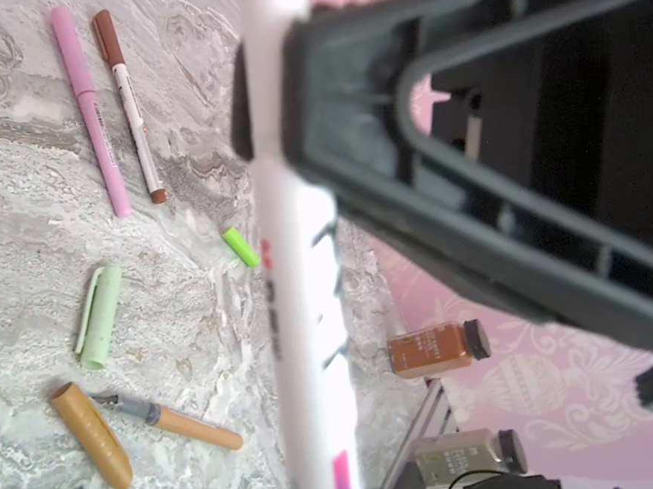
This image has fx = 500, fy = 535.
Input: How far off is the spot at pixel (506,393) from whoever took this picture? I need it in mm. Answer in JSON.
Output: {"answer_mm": 775}
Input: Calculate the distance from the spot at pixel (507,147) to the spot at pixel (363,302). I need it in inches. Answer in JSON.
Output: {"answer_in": 21.1}
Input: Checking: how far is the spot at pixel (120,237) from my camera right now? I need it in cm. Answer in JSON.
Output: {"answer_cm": 30.3}
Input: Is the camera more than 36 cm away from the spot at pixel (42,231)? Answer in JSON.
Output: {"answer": false}
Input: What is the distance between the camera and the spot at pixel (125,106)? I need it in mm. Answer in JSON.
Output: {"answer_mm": 339}
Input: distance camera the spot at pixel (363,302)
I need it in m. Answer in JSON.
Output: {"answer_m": 0.636}
